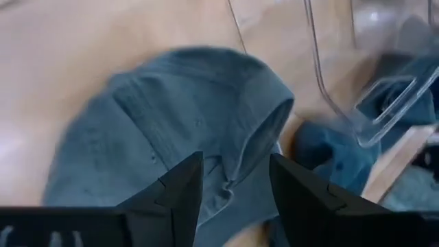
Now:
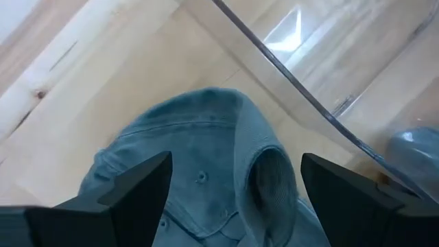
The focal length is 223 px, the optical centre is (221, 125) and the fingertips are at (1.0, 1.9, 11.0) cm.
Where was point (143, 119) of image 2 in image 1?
[170, 56]
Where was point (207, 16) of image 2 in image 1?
out of view
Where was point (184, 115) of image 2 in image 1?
[198, 65]
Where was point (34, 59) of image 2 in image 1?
out of view
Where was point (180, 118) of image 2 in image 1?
[195, 66]
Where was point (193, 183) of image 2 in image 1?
[191, 123]
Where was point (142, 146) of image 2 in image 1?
[163, 80]
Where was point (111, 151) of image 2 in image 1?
[135, 75]
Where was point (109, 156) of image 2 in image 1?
[131, 80]
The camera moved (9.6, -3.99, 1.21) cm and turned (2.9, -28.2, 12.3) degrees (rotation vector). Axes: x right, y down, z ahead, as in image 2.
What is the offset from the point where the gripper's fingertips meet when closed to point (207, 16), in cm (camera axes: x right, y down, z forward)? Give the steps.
In image 1: out of view, so can't triangulate
Depth by eye ≈ 16.0 cm
Right of the camera = (x - centre x) × depth / focal length = (207 - 221) × 16.0 / 223 = -1.0 cm
Down from the camera = (y - centre y) × depth / focal length = (16 - 125) × 16.0 / 223 = -7.8 cm
From the fingertips = (right, down, depth) - fingertips = (-1.0, -7.8, 16.0) - (1.0, 1.9, 11.0) = (-2.0, -9.7, 5.0) cm
Between the fingers? no
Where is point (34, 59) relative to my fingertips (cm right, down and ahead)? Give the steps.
In image 1: out of view, so can't triangulate
Depth by eye ≈ 15.3 cm
Right of the camera ≈ -13.0 cm
Down from the camera ≈ -4.6 cm
From the fingertips = (right, down, depth) - fingertips = (-13.0, -4.6, 15.3) - (1.0, 1.9, 11.0) = (-14.0, -6.5, 4.3) cm
Between the fingers? no
